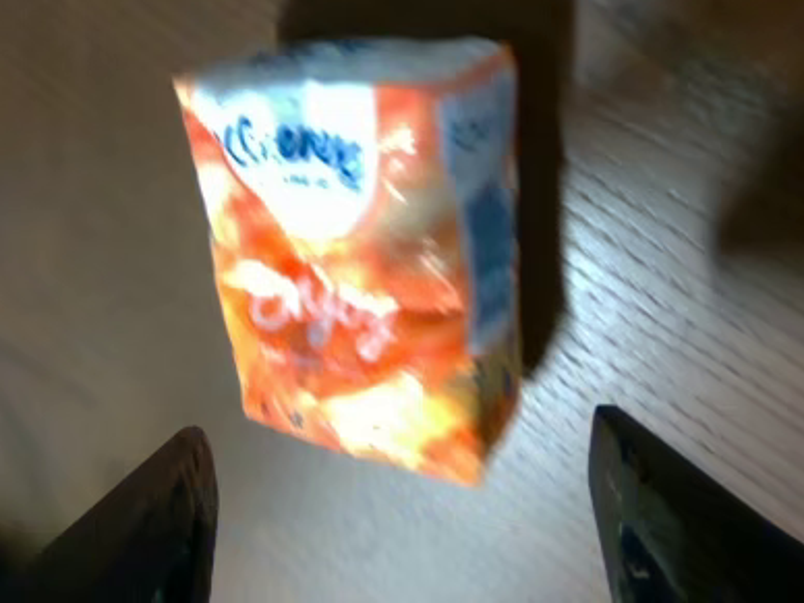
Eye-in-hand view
[request] The packet @ 351,133: how far in front of the fingers, along the direction the hand points?
[reply] It's 1.9 centimetres.
[request] Find the left/right offset of the packet @ 351,133 relative to the tips of the gripper.
[reply] Roughly 0.4 centimetres left.
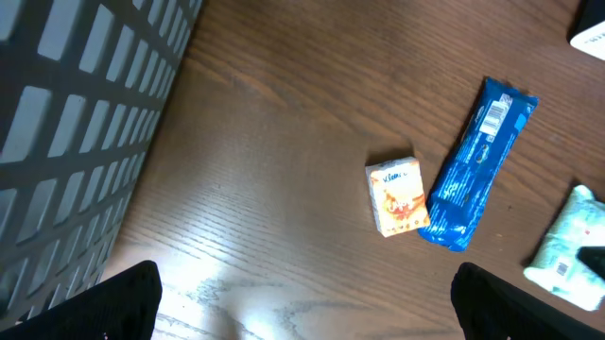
[request] The small orange box @ 393,176: how far in front of the fingers, along the direction the hand points?
[reply] It's 20.7 centimetres.
[request] Find the left/right offset of the blue Oreo pack @ 457,202 relative to the tips of the gripper.
[reply] Roughly 16.5 centimetres right.
